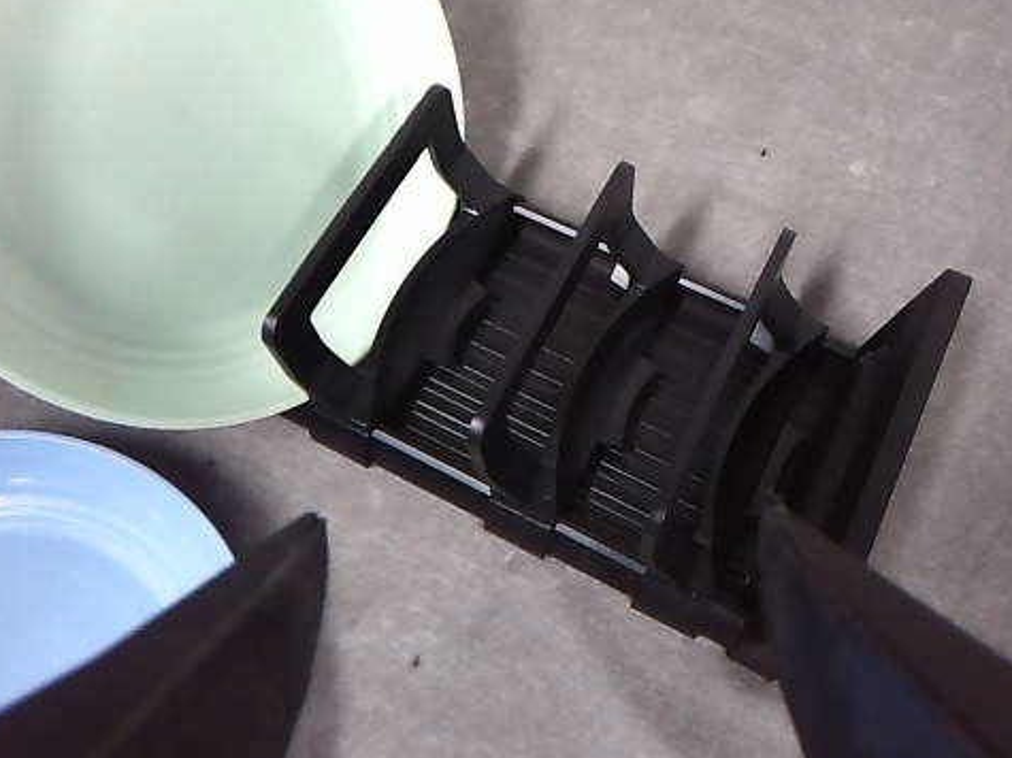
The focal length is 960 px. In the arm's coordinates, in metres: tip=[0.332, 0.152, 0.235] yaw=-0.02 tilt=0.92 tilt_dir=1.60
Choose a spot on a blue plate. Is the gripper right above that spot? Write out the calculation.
Blue plate: at (3, 554)
Spot straight below the gripper: (580, 750)
Error right in the image ~ -0.191 m
Error up in the image ~ 0.058 m
Image right, in the arm's axes = (cos(yaw), sin(yaw)) = (cos(-0.02), sin(-0.02)) = (1.000, -0.020)
Image up, in the arm's axes = (-sin(yaw), cos(yaw)) = (0.020, 1.000)
Move = error right * image right + error up * image up = -0.191 * (1.000, -0.020) + 0.058 * (0.020, 1.000) = (-0.190, 0.062) m
New position = tip + move = (0.332, 0.152) + (-0.190, 0.062) = (0.142, 0.214) m
Length of the move = sqrt((-0.190)**2 + 0.062**2) = 0.200 m
Lined up (within 0.02 m)? 0.200 >= 0.02, so no
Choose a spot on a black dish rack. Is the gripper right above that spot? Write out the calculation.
Black dish rack: at (614, 409)
Spot straight below the gripper: (580, 750)
Error right in the image ~ 0.014 m
Error up in the image ~ 0.104 m
Image right, in the arm's axes = (cos(yaw), sin(yaw)) = (cos(-0.02), sin(-0.02)) = (1.000, -0.020)
Image up, in the arm's axes = (-sin(yaw), cos(yaw)) = (0.020, 1.000)
Move = error right * image right + error up * image up = 0.014 * (1.000, -0.020) + 0.104 * (0.020, 1.000) = (0.016, 0.104) m
New position = tip + move = (0.332, 0.152) + (0.016, 0.104) = (0.348, 0.256) m
Length of the move = sqrt(0.016**2 + 0.104**2) = 0.105 m
Lined up (within 0.02 m)? 0.105 >= 0.02, so no
